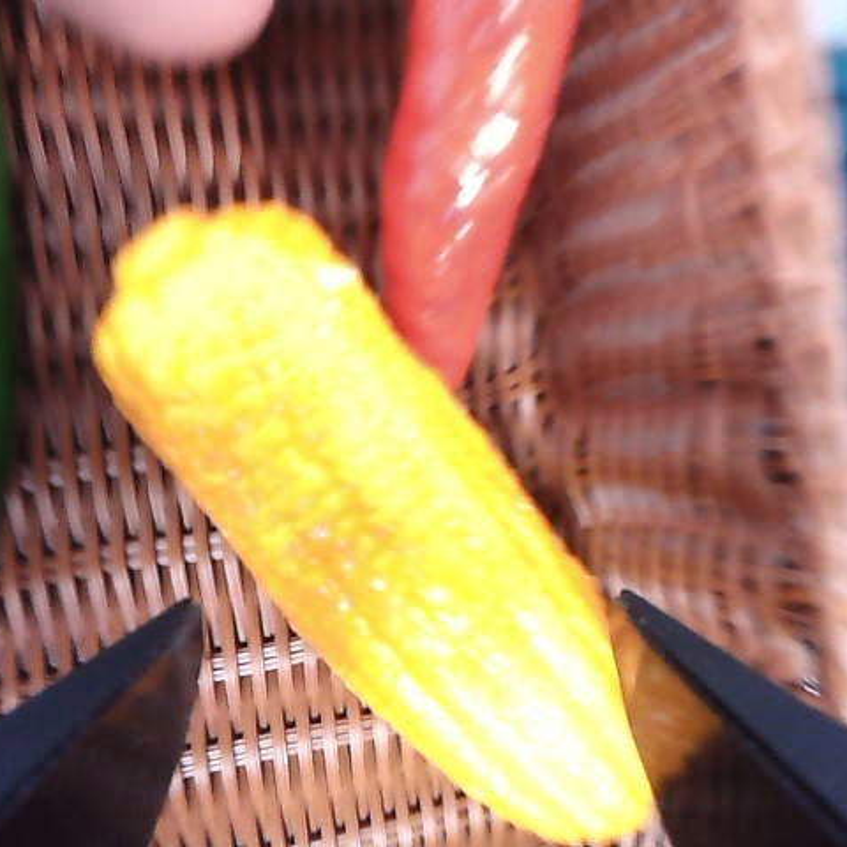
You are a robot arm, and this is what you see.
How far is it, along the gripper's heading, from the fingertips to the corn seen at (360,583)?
5 millimeters

